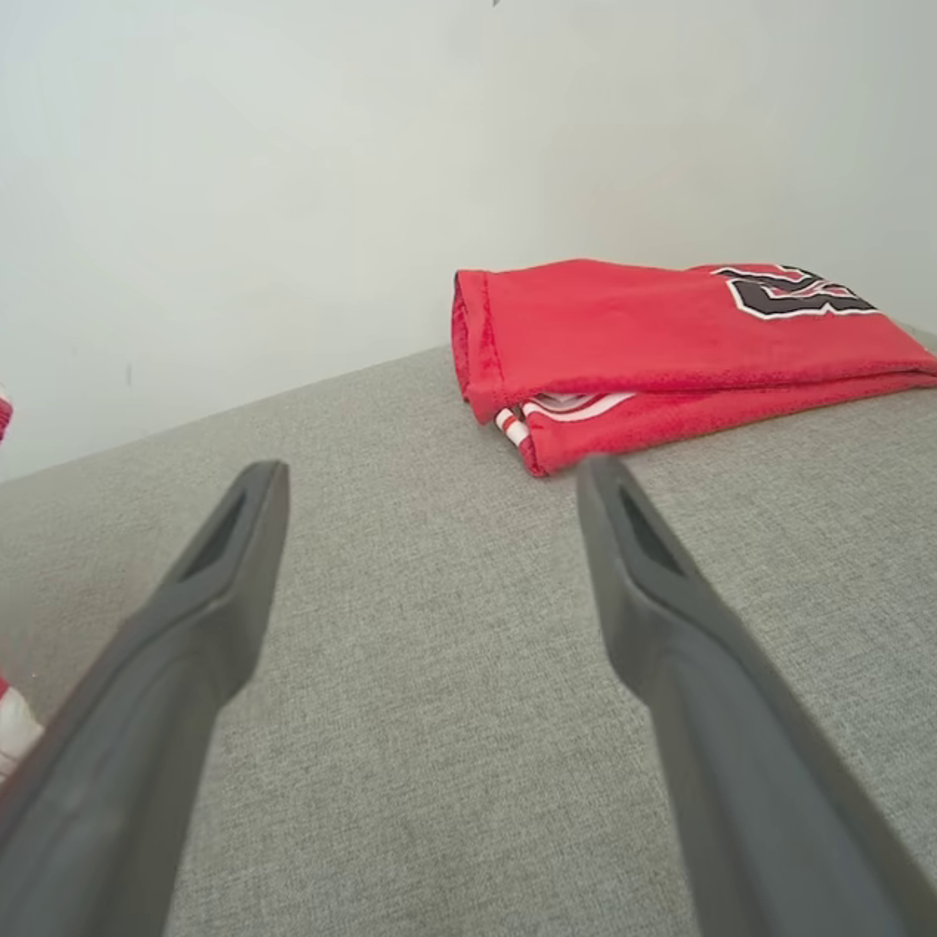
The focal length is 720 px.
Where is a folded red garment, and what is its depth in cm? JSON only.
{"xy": [680, 331], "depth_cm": 35.7}
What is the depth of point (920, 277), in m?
0.74
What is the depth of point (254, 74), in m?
0.55
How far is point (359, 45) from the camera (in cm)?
55.5
